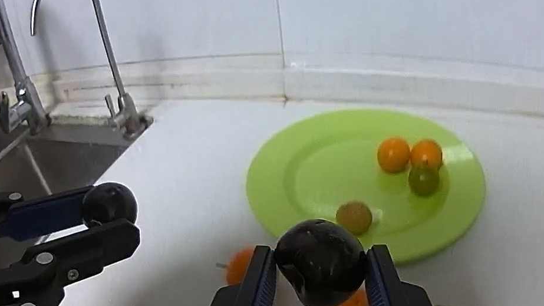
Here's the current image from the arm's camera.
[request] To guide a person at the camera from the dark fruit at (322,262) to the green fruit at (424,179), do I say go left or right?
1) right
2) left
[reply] 1) right
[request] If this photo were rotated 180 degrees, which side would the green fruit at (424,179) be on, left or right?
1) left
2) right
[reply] 1) left
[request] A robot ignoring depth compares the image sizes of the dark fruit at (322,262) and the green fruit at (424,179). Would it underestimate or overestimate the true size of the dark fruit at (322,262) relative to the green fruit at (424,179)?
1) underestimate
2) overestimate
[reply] 2) overestimate
